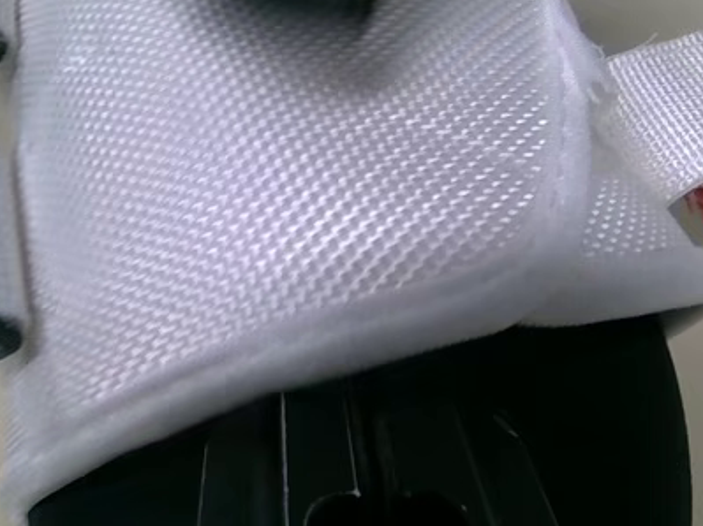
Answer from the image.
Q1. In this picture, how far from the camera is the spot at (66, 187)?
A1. 8.7 cm

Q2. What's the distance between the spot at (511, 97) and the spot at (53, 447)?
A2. 6.4 cm

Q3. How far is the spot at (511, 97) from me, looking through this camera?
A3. 7.8 cm

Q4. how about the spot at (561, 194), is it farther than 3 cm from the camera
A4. Yes

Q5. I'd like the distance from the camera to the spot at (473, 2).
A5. 8.3 cm

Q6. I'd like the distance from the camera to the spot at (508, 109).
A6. 7.8 cm

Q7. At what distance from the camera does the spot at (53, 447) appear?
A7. 7.5 cm

